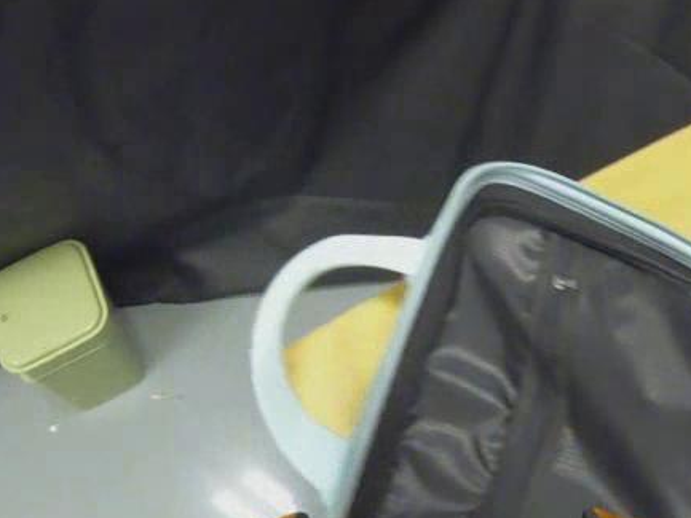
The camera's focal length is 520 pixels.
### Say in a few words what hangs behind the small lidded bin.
a dark cloth

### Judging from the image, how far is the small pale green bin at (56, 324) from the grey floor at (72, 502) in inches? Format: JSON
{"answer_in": 16.2}

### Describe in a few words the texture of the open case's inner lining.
shiny and wrinkled

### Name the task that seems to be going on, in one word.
packing

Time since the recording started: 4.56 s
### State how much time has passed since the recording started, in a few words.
4.56 s

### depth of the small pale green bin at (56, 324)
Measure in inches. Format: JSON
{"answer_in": 26.3}

